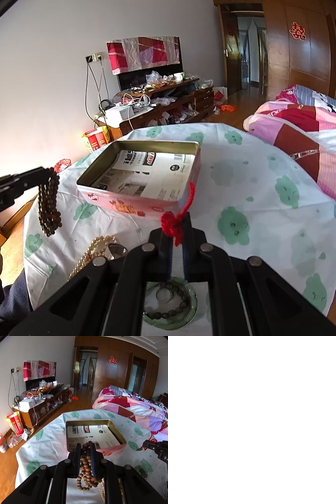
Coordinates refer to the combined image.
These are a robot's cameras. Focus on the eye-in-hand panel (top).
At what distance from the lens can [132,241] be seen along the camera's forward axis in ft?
0.661

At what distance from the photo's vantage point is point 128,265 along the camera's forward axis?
0.203 feet

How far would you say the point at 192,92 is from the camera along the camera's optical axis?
1.658 m

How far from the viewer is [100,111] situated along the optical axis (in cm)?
140.2

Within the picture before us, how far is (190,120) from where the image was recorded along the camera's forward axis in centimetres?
174.9

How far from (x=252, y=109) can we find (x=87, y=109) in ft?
7.815

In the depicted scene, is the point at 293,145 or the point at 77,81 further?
the point at 77,81

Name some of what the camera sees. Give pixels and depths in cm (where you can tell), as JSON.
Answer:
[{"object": "green glass dish", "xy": [193, 307]}, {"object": "gold bead necklace", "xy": [92, 252]}, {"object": "open pink tin", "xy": [144, 204], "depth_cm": 20.7}, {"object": "red knotted cord", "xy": [173, 223]}, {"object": "floral cloth", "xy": [257, 181], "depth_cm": 24.5}]

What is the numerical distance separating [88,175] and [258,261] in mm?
301

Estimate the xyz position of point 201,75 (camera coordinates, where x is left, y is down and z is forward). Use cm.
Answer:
(-51.6, -148.3, 219.0)

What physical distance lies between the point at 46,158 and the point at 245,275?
163.0 centimetres

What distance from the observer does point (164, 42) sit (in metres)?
1.370

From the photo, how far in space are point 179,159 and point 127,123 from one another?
3.211 ft

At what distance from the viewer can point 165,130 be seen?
429 millimetres

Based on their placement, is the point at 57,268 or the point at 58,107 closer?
the point at 57,268

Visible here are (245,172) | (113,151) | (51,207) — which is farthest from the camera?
(113,151)

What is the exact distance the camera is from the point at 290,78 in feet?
5.785

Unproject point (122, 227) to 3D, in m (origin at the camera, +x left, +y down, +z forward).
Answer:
(0.071, 0.090, 0.222)
